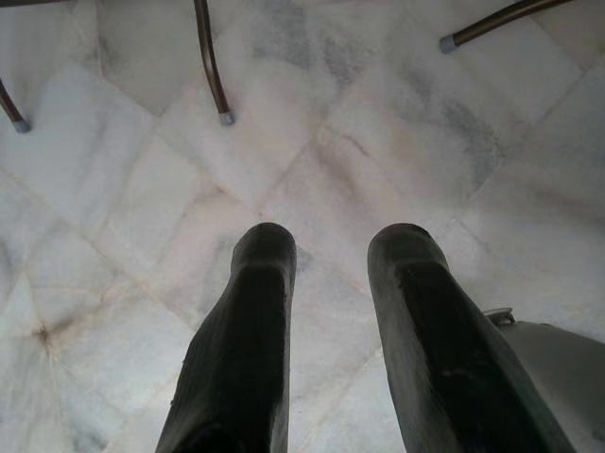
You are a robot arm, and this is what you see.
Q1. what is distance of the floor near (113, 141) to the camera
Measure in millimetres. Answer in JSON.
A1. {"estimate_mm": 796}

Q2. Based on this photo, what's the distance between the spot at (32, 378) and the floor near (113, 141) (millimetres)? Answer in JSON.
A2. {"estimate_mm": 517}

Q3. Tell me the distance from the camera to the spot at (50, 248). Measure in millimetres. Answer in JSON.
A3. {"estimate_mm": 818}

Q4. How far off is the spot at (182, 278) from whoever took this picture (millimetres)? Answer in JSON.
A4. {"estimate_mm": 747}

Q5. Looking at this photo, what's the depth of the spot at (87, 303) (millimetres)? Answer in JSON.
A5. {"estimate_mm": 793}

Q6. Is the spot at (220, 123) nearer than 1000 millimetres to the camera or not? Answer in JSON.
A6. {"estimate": true}

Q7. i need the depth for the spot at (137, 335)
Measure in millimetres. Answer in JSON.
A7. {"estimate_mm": 766}

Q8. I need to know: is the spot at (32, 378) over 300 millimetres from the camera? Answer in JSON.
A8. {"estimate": true}

